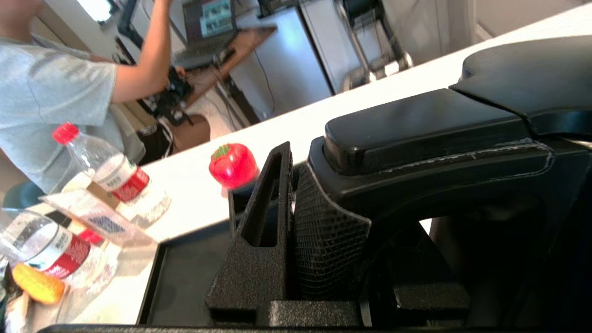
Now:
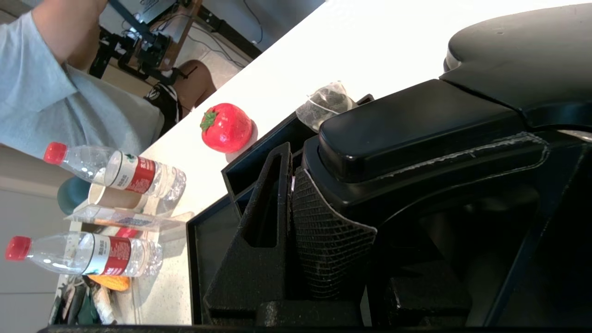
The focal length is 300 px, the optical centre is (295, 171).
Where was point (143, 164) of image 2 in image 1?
[139, 174]
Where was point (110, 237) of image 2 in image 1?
[73, 234]
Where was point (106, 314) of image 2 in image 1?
[16, 327]
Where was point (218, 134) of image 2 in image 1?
[226, 166]
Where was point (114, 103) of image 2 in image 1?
[119, 121]
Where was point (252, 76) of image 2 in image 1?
[269, 131]
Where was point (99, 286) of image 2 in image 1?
[20, 292]
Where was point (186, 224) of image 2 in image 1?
[157, 244]
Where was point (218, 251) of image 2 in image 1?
[184, 278]
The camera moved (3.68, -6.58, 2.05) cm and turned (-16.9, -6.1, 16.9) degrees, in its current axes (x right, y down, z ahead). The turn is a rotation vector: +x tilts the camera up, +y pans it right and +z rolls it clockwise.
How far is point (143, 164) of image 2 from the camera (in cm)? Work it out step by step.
In image 1: (139, 174)
Lens distortion: small
Corrected for the turn = (139, 174) rotated by (16.9, 6.1, -16.9) degrees = (169, 127)
Shift in y = 127 − 164 = -37 px
Pixels from centre = 127 − 171 = -44 px
Depth = (focal length × move down − pixels from centre × move ahead) ÷ shift = (300 × (-6.58) − (-44) × 2.05) ÷ (-37) = (-1974 − (-90.2)) ÷ (-37) = -1883.8 ÷ (-37) = 50.9 cm
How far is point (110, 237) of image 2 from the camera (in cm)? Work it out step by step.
In image 1: (73, 234)
Lens distortion: small
Corrected for the turn = (73, 234) rotated by (16.9, 6.1, -16.9) degrees = (139, 195)
Shift in y = 195 − 237 = -42 px
Pixels from centre = 195 − 171 = 24 px
Depth = (focal length × move down − pixels from centre × move ahead) ÷ shift = (300 × (-6.58) − 24 × 2.05) ÷ (-42) = (-1974 − 49.2) ÷ (-42) = -2023.2 ÷ (-42) = 48.2 cm
